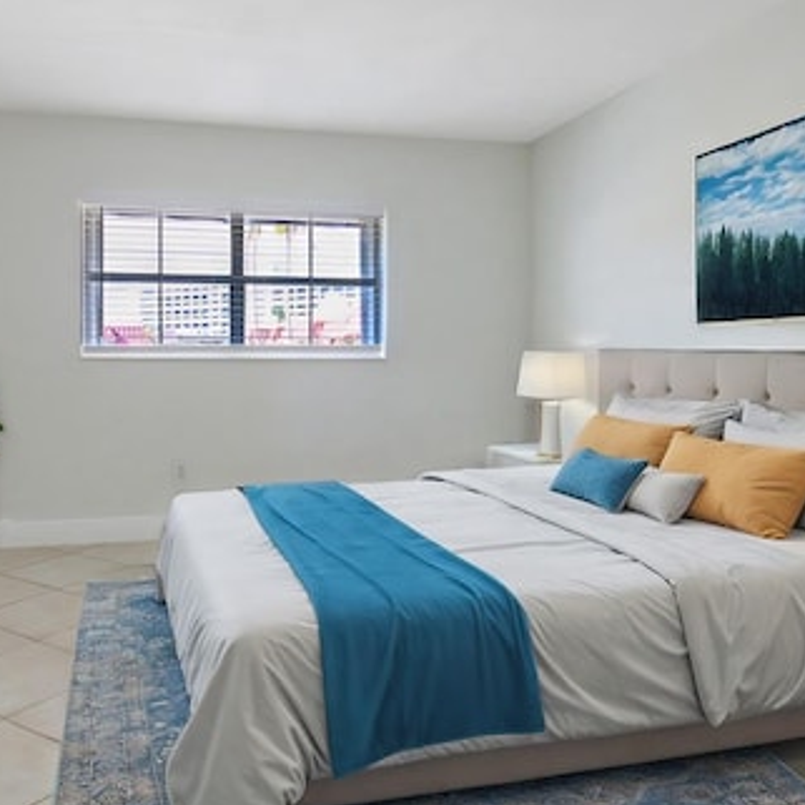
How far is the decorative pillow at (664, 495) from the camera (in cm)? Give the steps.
Endpoints: (636, 481), (691, 504)
True size ≈ 22.6 cm
Size in pixels = √((691 - 636)² + (504 - 481)²) = 60 px
Focal length ≈ 750 px
Depth = focal length × true size / size in pixels = 750 × 22.6 / 60 = 282.5 cm
